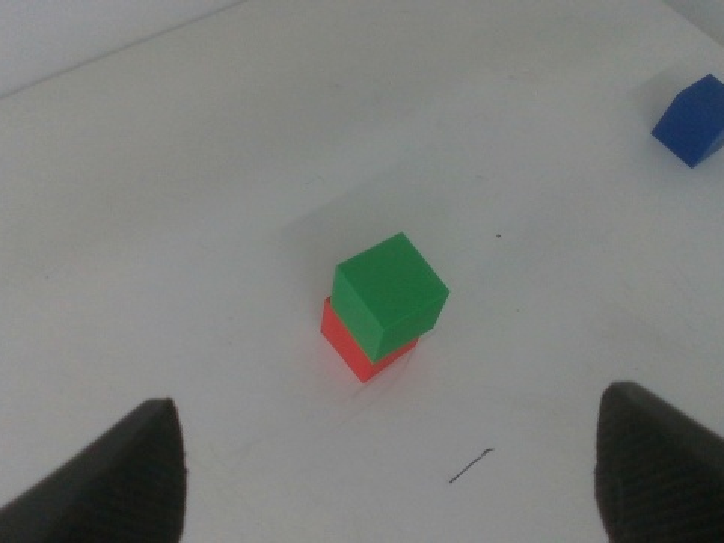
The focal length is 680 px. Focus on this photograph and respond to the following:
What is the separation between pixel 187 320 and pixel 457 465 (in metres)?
0.224

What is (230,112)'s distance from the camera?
24.97 inches

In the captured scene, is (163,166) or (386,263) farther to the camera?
(163,166)

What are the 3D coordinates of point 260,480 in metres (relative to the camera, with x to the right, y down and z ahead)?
(-0.068, 0.139, 0.456)

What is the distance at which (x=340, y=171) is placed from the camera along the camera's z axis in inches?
23.97

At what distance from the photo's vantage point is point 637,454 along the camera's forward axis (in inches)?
4.01

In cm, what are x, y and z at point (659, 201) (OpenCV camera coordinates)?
(26.5, -6.2, 60.6)

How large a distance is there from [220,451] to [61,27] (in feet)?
1.276

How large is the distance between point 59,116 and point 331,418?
14.36 inches

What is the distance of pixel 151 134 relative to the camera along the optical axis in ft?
2.004

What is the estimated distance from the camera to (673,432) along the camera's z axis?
0.312ft

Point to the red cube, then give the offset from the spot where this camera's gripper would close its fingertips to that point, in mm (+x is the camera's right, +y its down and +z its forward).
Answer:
(346,343), offset (-17, 19, 361)

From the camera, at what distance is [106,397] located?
48.0 cm

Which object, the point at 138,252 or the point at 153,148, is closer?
the point at 138,252

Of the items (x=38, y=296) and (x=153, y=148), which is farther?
(x=153, y=148)

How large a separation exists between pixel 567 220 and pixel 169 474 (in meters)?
0.527

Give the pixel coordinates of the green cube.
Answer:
(391, 287)

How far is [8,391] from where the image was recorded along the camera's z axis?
477mm

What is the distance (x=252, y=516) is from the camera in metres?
0.444
